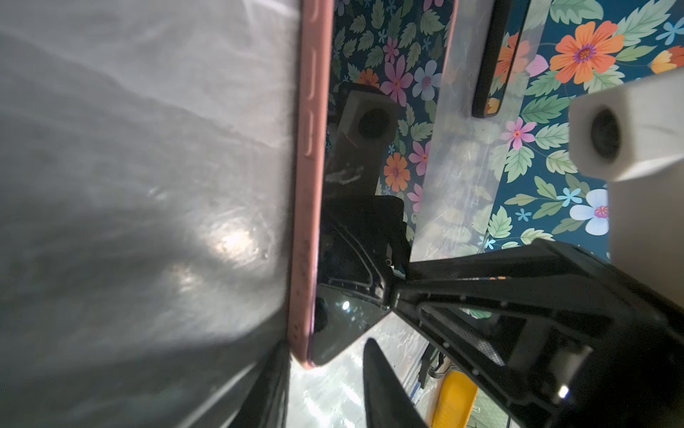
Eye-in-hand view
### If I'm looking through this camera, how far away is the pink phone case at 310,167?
2.7 inches

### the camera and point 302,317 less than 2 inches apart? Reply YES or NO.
NO

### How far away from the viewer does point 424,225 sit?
7.6 inches

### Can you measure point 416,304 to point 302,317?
2.5 inches

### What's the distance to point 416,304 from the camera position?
4.7 inches

